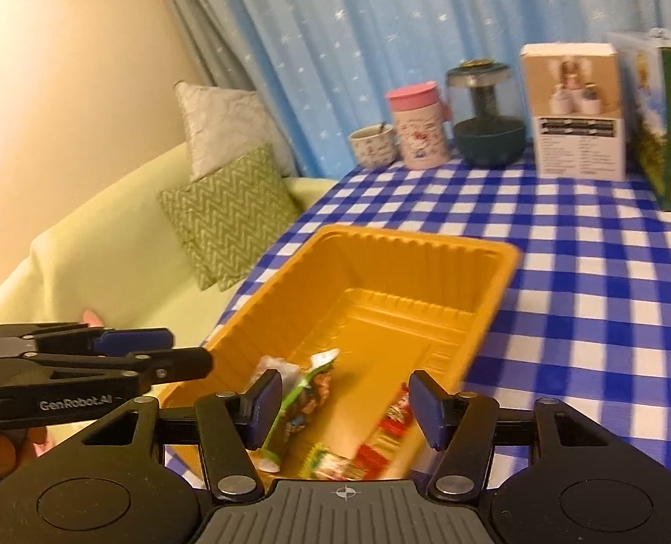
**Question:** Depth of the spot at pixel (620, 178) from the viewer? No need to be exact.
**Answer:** 39 centimetres

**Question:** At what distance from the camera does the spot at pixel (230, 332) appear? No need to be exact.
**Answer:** 32 centimetres

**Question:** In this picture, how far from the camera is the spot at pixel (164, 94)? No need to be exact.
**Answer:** 131 centimetres

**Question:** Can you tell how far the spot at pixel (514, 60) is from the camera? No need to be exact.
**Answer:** 64 centimetres

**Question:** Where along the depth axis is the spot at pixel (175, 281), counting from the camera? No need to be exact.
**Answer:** 127 centimetres

